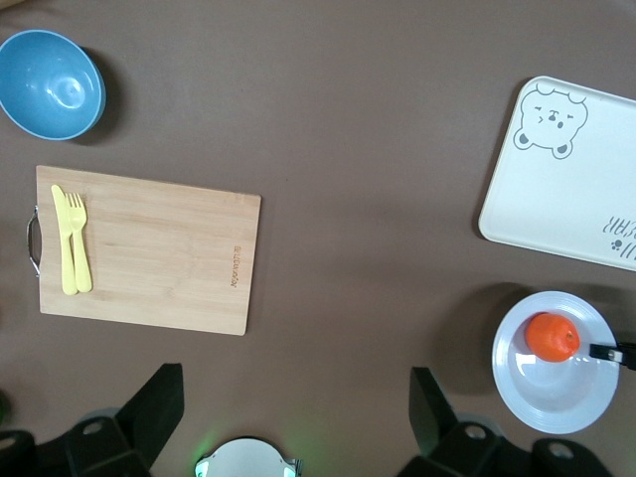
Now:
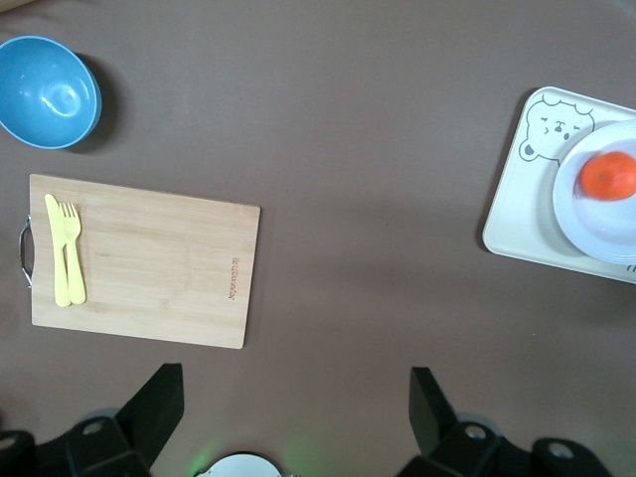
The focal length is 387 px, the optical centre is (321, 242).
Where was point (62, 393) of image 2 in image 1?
[69, 379]
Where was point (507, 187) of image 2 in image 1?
[502, 175]
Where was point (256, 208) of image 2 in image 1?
[257, 197]
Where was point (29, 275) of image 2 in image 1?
[36, 265]
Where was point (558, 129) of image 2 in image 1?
[552, 118]
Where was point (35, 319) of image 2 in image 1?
[43, 307]
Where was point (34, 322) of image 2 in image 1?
[42, 310]
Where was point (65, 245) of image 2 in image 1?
[71, 235]
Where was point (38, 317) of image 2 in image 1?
[46, 305]
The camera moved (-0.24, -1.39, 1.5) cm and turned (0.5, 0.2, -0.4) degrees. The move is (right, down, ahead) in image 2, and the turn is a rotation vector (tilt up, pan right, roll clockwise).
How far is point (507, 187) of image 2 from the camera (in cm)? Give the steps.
In image 1: (502, 175)
Lens distortion: small
Without the rotation = (502, 175) rotated by (-0.5, -0.2, 0.4) degrees = (501, 180)
Shift in y = 180 − 187 = -7 px, too small to triangulate
Estimated depth ≈ 61.3 cm
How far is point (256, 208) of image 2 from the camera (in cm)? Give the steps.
In image 1: (257, 197)
Lens distortion: small
Without the rotation = (257, 197) rotated by (-0.5, -0.2, 0.4) degrees = (256, 200)
Shift in y = 200 − 208 = -8 px, too small to triangulate
Estimated depth ≈ 58.0 cm
